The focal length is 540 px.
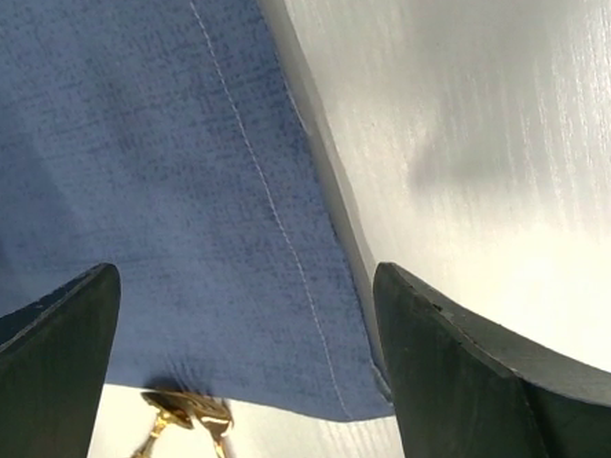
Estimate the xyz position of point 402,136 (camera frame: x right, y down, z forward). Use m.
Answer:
(0.027, -0.026, 0.156)

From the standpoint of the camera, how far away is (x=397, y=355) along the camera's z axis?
13.2 cm

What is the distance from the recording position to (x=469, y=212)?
0.16 m

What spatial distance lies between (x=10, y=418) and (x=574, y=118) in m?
0.14

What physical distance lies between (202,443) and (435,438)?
24.4 cm

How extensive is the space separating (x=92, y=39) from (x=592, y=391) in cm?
16.7

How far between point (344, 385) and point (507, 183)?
0.383 ft

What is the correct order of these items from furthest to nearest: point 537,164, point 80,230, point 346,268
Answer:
point 80,230, point 346,268, point 537,164

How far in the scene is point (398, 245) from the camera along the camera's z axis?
0.589 ft

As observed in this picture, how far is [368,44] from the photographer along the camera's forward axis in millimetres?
142

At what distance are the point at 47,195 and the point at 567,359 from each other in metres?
0.21

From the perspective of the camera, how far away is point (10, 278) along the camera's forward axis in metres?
0.28

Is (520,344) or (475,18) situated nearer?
(520,344)

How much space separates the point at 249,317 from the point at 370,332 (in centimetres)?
5.2

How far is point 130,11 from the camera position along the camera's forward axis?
159 millimetres

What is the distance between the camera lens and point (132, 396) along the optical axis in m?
0.32

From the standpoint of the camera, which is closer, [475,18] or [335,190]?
[475,18]

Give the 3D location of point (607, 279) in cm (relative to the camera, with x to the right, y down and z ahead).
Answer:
(8.6, 1.4, 16.2)

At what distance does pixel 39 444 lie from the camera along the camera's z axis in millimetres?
93

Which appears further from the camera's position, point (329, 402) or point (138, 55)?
point (329, 402)

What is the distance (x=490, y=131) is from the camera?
0.15 meters

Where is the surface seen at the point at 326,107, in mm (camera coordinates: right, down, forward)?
(6, -36, 158)

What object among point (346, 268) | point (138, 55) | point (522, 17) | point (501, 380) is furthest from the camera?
point (346, 268)
